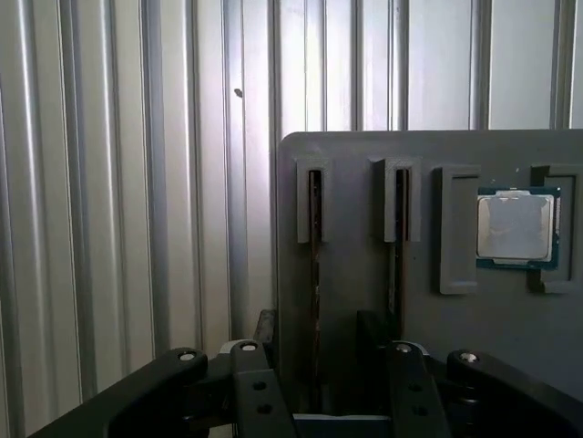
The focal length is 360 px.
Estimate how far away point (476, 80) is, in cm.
17.1
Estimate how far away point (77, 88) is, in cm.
17.5
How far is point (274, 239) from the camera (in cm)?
17.9
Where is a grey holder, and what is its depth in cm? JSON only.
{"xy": [355, 182], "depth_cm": 16.6}
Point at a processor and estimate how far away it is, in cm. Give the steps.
Pixel: (516, 229)
Edge pixels: (477, 228), (558, 228)
Size in pixels = 558 - 477 = 81 px
Physical size ≈ 3.4 cm
Depth = focal length × physical size / size in pixels = 360 × 3.4 / 81 = 15.1 cm
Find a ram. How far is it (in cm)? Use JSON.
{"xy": [316, 239], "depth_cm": 16.0}
